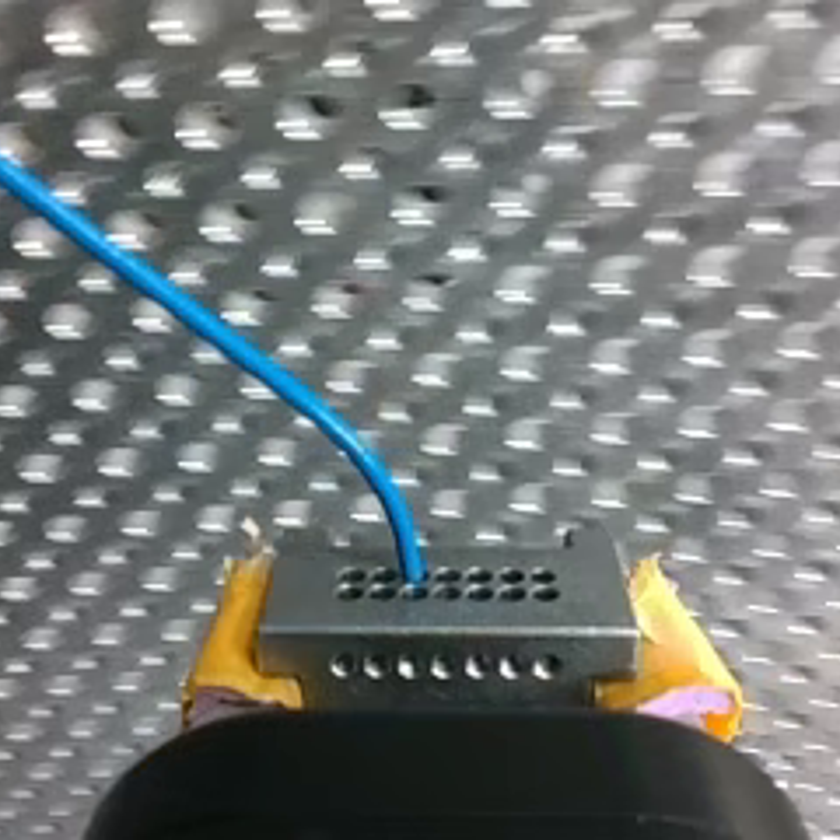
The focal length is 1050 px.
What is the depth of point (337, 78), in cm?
19.8
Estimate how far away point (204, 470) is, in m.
0.259
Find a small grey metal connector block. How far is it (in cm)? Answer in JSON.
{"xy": [502, 635], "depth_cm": 11.2}
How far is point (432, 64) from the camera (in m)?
0.196
